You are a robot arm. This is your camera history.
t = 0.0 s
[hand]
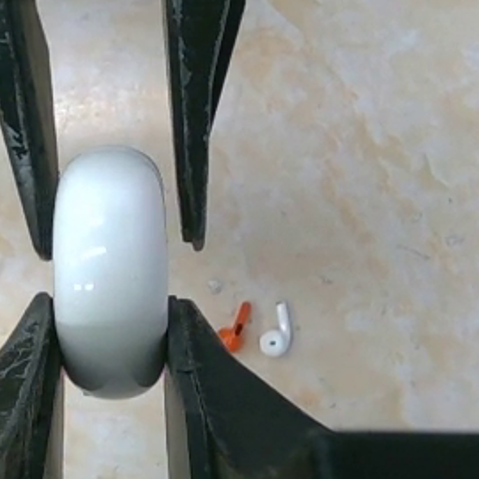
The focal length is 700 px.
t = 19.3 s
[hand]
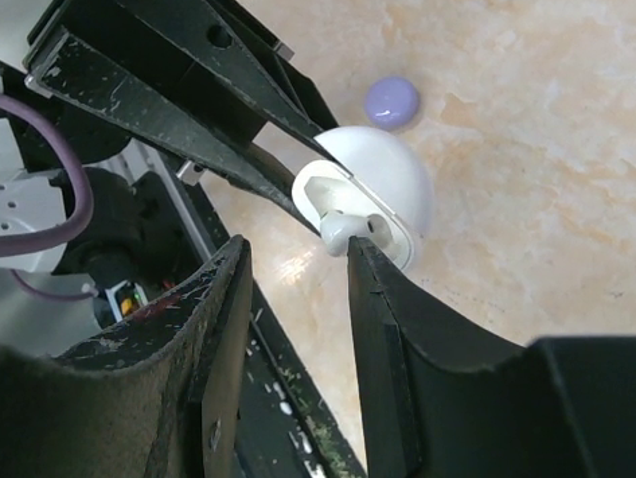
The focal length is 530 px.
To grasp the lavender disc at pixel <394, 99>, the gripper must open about 1.9 inches.
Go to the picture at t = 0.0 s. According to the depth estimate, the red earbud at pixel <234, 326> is 16.1 inches from the camera.
